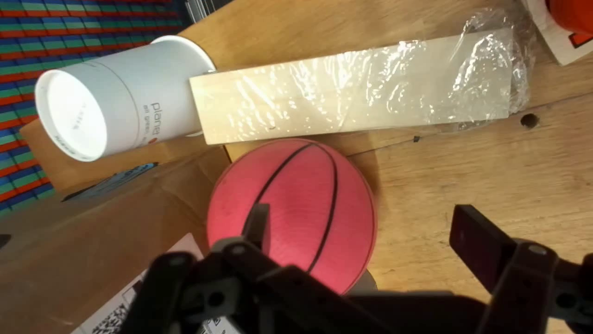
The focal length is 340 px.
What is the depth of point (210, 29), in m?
0.271
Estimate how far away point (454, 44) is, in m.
0.192
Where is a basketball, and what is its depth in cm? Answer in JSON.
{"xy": [293, 174], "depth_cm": 21.4}
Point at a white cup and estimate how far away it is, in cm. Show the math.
Pixel: (114, 100)
Edges: (116, 53), (140, 146)
Size in the image = √((140 − 116)² + (146 − 53)²) = 96 px
Real size ≈ 6.4 cm
Distance = focal length × real size / size in the image = 340 × 6.4 / 96 = 22.7 cm
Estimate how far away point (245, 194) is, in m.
0.210
